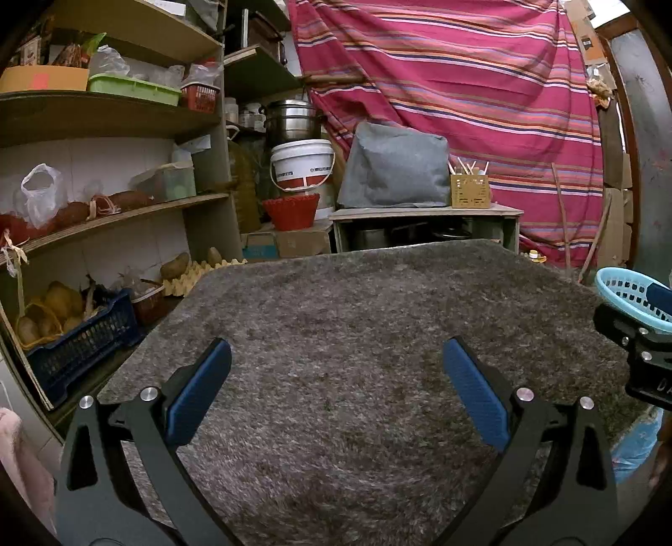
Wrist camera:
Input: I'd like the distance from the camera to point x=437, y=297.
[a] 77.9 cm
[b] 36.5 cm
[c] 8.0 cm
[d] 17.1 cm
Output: [b] 36.5 cm
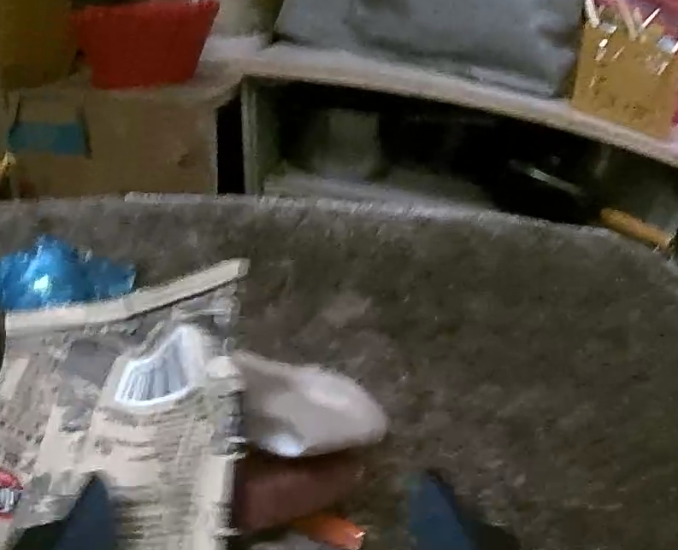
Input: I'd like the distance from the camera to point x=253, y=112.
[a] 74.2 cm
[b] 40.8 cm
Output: [a] 74.2 cm
